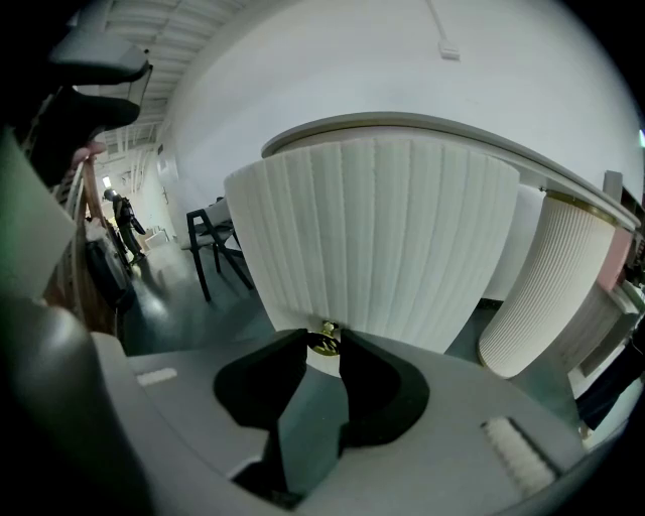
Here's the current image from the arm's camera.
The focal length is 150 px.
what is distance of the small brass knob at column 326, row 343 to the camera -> The camera is 9.8 cm from the small brass knob at column 326, row 343.
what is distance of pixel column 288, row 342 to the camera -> The camera is 8.3 cm from pixel column 288, row 342.
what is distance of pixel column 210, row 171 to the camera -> The camera is 115.9 cm from pixel column 210, row 171.
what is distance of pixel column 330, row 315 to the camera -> The camera is 10.7 cm from pixel column 330, row 315.
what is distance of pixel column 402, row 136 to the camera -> The camera is 13.9 cm from pixel column 402, row 136.
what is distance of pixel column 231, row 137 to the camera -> The camera is 88.8 cm from pixel column 231, row 137.
